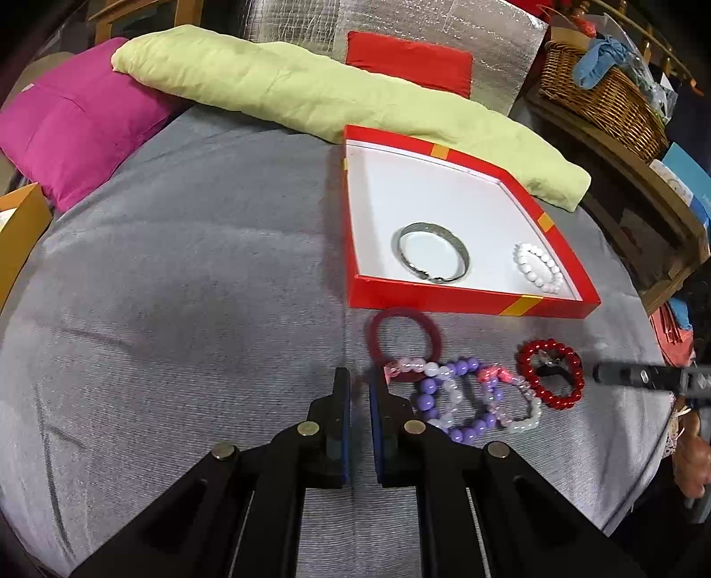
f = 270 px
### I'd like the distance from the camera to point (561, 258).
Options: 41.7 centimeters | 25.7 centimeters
25.7 centimeters

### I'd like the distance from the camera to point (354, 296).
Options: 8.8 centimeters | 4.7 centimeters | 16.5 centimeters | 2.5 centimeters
16.5 centimeters

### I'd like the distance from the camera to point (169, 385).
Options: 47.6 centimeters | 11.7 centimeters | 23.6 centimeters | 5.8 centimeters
11.7 centimeters

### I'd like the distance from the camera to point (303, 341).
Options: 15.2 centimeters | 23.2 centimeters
15.2 centimeters

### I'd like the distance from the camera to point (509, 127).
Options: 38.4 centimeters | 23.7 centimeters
38.4 centimeters

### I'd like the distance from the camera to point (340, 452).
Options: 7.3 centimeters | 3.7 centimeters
7.3 centimeters

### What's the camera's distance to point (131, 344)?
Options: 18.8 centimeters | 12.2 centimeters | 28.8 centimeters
12.2 centimeters

